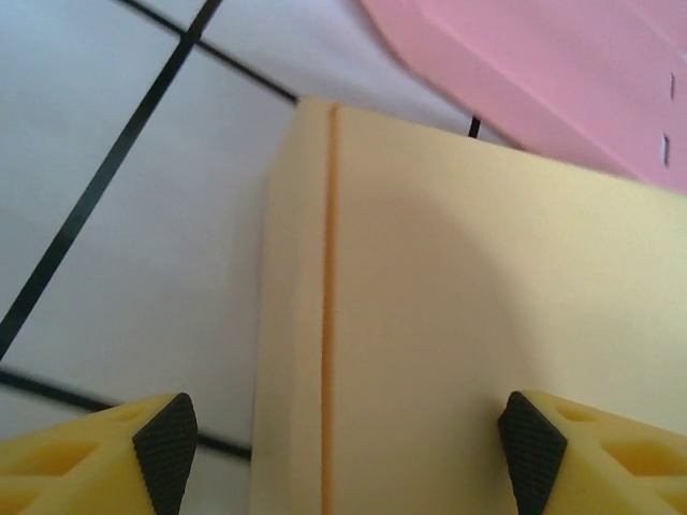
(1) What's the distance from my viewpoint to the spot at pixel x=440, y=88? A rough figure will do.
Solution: 156mm
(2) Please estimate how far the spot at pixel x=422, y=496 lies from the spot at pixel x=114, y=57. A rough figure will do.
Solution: 130mm
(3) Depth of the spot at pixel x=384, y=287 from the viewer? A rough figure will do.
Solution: 93mm
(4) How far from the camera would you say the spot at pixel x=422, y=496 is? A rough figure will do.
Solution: 83mm
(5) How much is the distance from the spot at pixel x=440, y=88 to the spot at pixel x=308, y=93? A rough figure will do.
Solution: 53mm
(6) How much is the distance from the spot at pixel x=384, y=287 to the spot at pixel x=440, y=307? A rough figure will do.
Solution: 14mm
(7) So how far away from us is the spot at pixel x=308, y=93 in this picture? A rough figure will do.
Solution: 134mm
